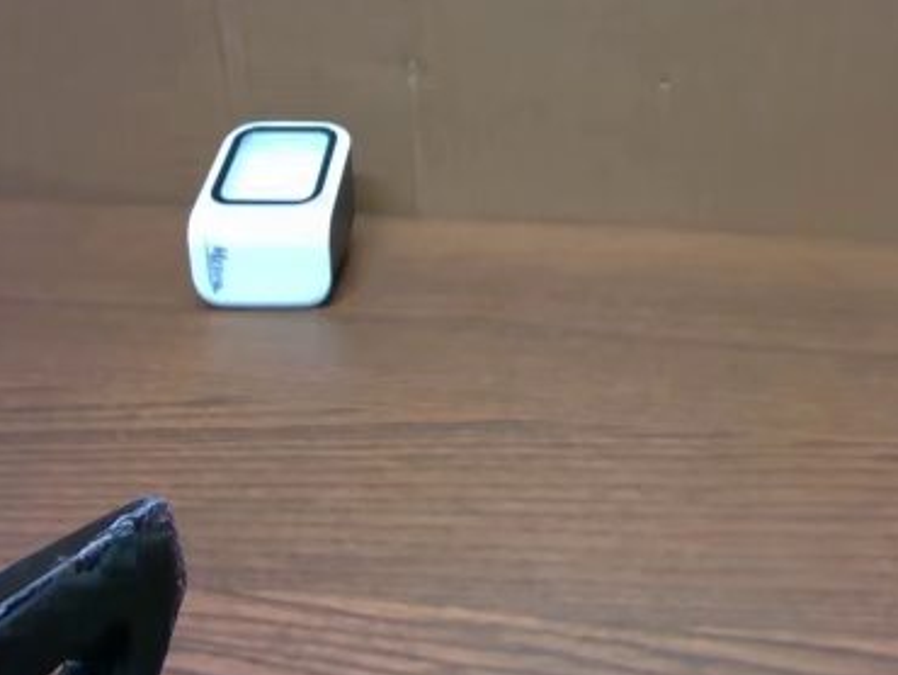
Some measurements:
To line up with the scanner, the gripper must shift left.
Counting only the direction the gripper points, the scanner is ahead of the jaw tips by 38.3 cm.
